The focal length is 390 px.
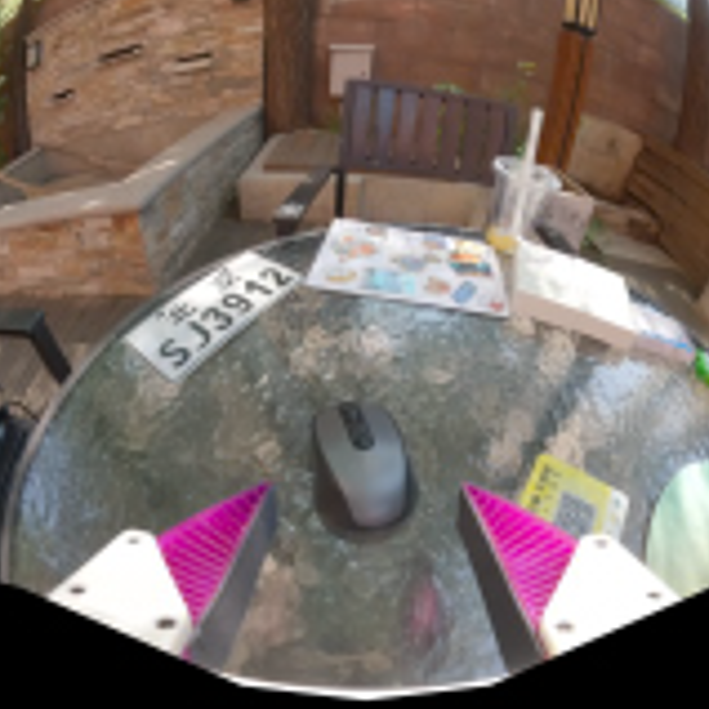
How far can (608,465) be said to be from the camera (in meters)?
0.256

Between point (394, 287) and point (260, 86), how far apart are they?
2874 millimetres

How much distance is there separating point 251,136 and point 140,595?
285.1cm

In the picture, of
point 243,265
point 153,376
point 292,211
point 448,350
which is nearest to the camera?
point 153,376

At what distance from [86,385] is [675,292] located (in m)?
2.978

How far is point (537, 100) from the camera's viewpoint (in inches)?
97.70

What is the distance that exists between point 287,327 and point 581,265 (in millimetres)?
358

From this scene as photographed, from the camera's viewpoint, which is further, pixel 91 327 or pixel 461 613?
pixel 91 327

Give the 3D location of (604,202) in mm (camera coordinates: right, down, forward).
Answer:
(1988, -1206, 2471)

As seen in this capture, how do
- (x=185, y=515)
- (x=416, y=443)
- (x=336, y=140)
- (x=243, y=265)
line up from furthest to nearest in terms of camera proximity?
(x=336, y=140)
(x=243, y=265)
(x=416, y=443)
(x=185, y=515)

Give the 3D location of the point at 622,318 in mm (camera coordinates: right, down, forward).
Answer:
(289, -37, 348)

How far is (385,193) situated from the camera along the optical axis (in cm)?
201.1

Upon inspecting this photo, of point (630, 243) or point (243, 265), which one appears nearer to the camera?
point (243, 265)

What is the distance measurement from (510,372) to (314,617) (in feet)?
0.825

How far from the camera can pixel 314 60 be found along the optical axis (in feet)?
7.863

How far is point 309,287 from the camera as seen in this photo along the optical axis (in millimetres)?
386

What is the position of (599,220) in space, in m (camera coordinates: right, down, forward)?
(1.901, -1.035, 2.465)

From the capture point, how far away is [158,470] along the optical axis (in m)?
0.239

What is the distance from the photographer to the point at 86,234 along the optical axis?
1.276 metres

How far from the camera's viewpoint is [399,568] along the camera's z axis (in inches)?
8.13

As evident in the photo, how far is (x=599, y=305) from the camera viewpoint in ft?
1.180

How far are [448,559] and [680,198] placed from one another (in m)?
3.408

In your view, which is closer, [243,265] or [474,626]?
[474,626]
